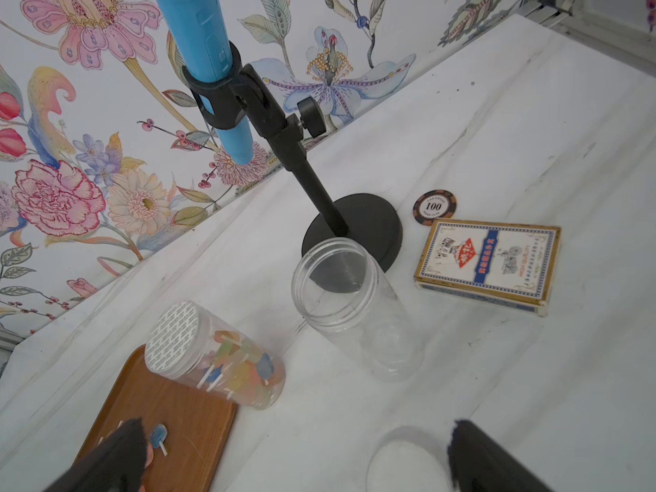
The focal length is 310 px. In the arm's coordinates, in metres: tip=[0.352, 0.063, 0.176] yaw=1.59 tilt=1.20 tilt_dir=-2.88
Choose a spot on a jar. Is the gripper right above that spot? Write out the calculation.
Jar: at (198, 352)
Where the gripper would land: (425, 490)
Offset right in the picture ≈ -0.115 m
Offset up in the picture ≈ 0.072 m
Picture right, in the arm's axes = (cos(yaw), sin(yaw)) = (cos(1.59), sin(1.59)) = (-0.019, 1.000)
Picture up, in the arm's axes = (-sin(yaw), cos(yaw)) = (-1.000, -0.019)
Move = offset right × picture right + offset up × picture up = -0.115 × (-0.019, 1.000) + 0.072 × (-1.000, -0.019) = (-0.070, -0.116) m
New position = tip + move = (0.352, 0.063) + (-0.070, -0.116) = (0.282, -0.053) m
Distance to move = √((-0.070)² + (-0.116)²) = 0.135 m
Lined up (within 0.02 m)? 0.135 ≥ 0.02, so no
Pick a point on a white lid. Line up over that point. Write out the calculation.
White lid: at (176, 327)
Where the gripper would land: (425, 490)
Offset right in the picture ≈ -0.131 m
Offset up in the picture ≈ 0.091 m
Picture right, in the arm's axes = (cos(yaw), sin(yaw)) = (cos(1.59), sin(1.59)) = (-0.019, 1.000)
Picture up, in the arm's axes = (-sin(yaw), cos(yaw)) = (-1.000, -0.019)
Move = offset right × picture right + offset up × picture up = -0.131 × (-0.019, 1.000) + 0.091 × (-1.000, -0.019) = (-0.089, -0.133) m
New position = tip + move = (0.352, 0.063) + (-0.089, -0.133) = (0.263, -0.070) m
Distance to move = √((-0.089)² + (-0.133)²) = 0.160 m
Already lined up (within 0.02 m)? 0.160 ≥ 0.02, so no
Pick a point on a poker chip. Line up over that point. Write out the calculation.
Poker chip: at (435, 205)
Where the gripper would land: (425, 490)
Offset right in the picture ≈ 0.061 m
Offset up in the picture ≈ 0.215 m
Picture right, in the arm's axes = (cos(yaw), sin(yaw)) = (cos(1.59), sin(1.59)) = (-0.019, 1.000)
Picture up, in the arm's axes = (-sin(yaw), cos(yaw)) = (-1.000, -0.019)
Move = offset right × picture right + offset up × picture up = 0.061 × (-0.019, 1.000) + 0.215 × (-1.000, -0.019) = (-0.216, 0.057) m
New position = tip + move = (0.352, 0.063) + (-0.216, 0.057) = (0.136, 0.120) m
Distance to move = √((-0.216)² + 0.057²) = 0.223 m
Already lined up (within 0.02 m)? 0.223 ≥ 0.02, so no
